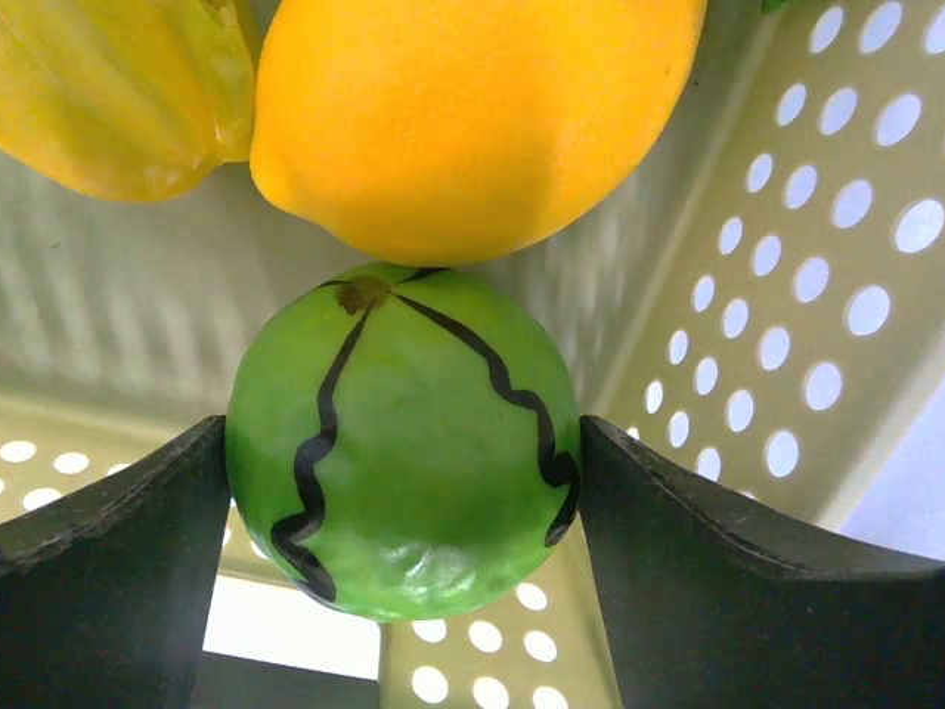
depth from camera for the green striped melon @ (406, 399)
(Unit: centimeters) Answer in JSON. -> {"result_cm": 11.0}
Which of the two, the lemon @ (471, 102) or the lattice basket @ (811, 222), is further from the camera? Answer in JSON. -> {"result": "lattice basket"}
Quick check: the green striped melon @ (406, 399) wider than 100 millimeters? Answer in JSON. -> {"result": false}
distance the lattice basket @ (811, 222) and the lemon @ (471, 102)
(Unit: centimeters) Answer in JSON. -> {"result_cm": 7.4}
